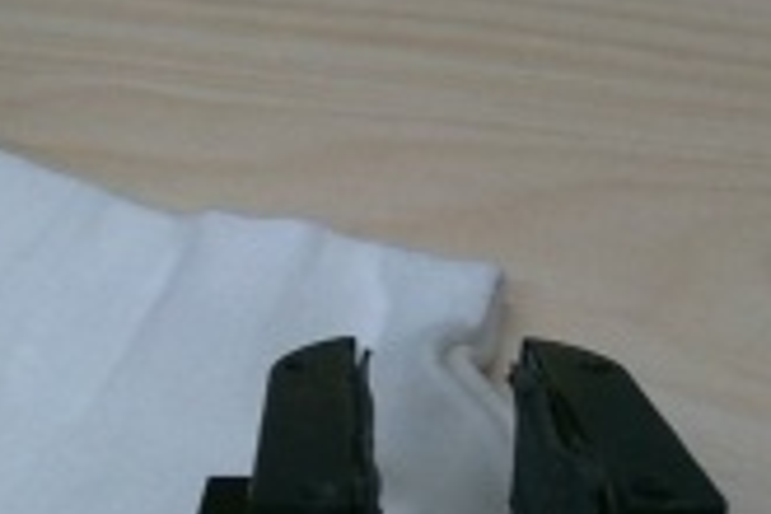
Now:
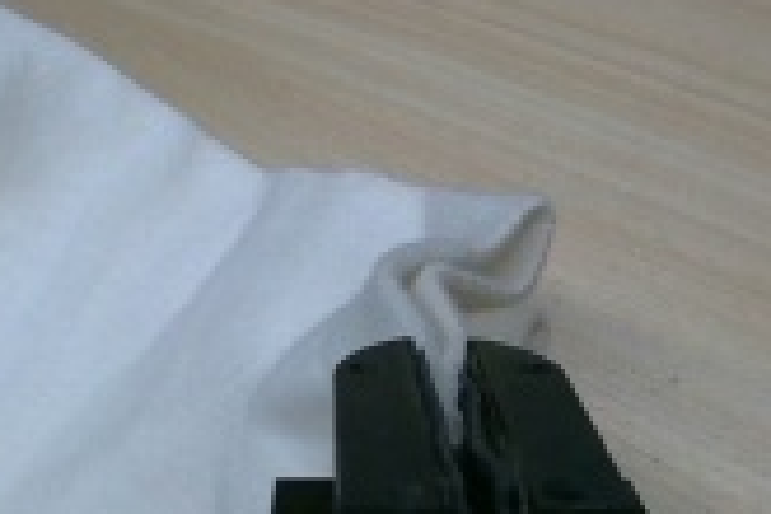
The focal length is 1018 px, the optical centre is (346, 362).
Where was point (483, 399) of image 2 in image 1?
on the gripper
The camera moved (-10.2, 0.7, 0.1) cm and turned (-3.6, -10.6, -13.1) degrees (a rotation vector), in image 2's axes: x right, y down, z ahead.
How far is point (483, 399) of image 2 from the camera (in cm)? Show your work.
Same point in image 1: it moves with the camera, so can't triangulate
Depth: about 9.6 cm
